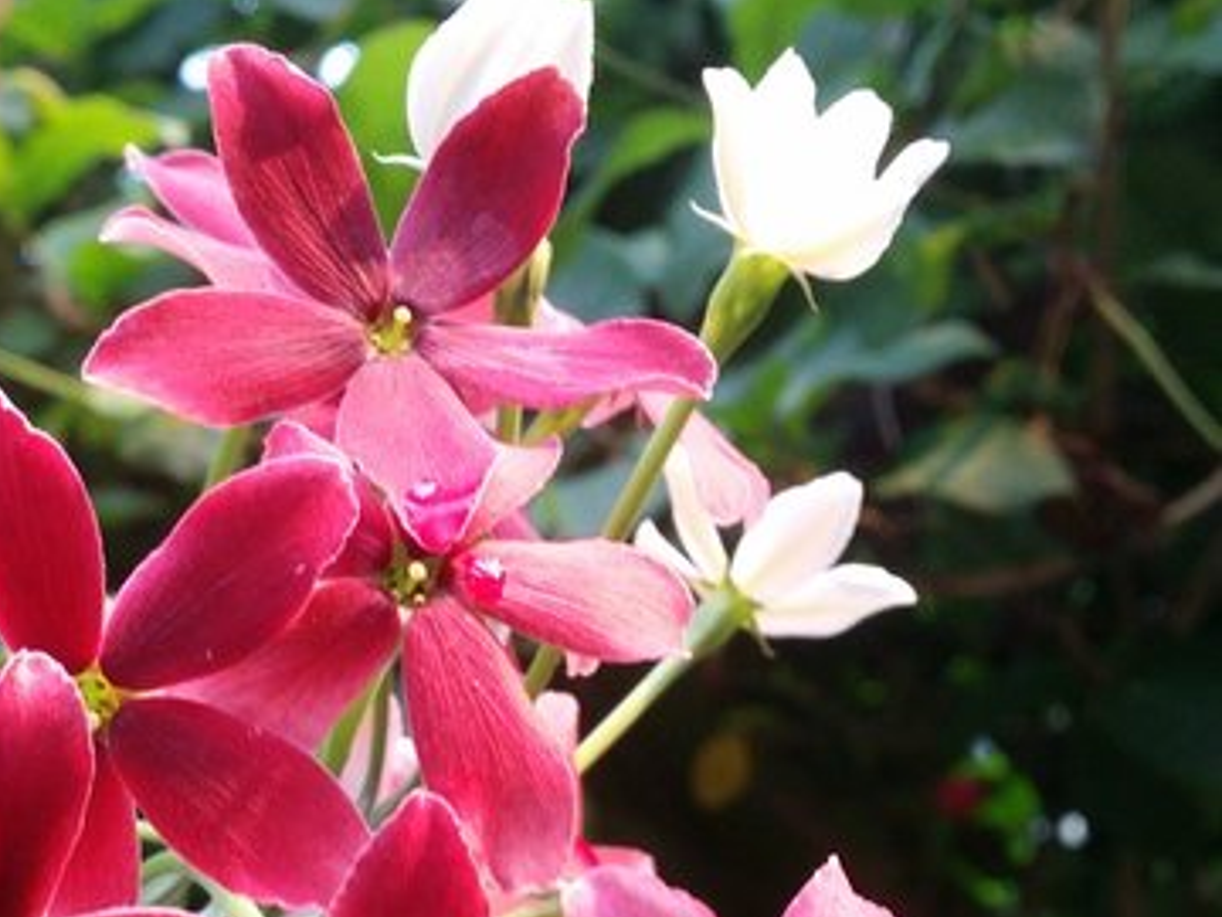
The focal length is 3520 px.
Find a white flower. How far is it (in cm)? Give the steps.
Location: (779, 558)
Edges: (643, 524), (914, 599)
Span in pixels = √((914 - 643)² + (599 - 524)²) = 281 px
Real span ≈ 1.9 cm
Distance from the camera = focal length × real span / span in pixels = 3520 × 1.9 / 281 = 23.8 cm
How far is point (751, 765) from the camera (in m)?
0.489
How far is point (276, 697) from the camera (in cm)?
21.4
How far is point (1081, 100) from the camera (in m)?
0.413
